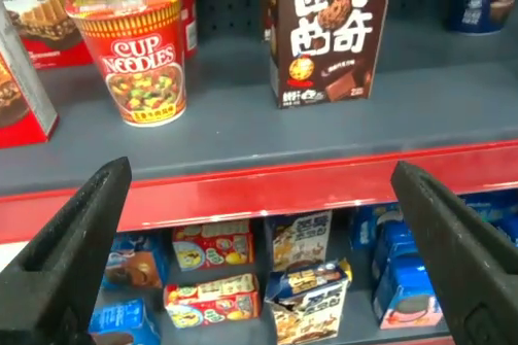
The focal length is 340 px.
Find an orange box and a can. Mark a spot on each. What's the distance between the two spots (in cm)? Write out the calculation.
Orange box: pixel (208, 303), depth ≈ 57.2 cm
Can: pixel (478, 16), depth ≈ 41.2 cm
Offset across the image ≈ 52.6 cm
Depth offset = 57.2 - 41.2 = 16.0 cm
Distance = √(offset across the image² + depth offset²) = √(52.6² + 16.0²) = 55.0 cm
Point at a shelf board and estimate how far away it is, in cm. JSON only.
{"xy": [457, 114], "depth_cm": 30.4}
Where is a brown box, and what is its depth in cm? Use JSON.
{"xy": [324, 40], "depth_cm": 28.9}
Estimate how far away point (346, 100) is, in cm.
33.1
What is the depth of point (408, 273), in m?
0.507
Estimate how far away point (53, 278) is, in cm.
7.5
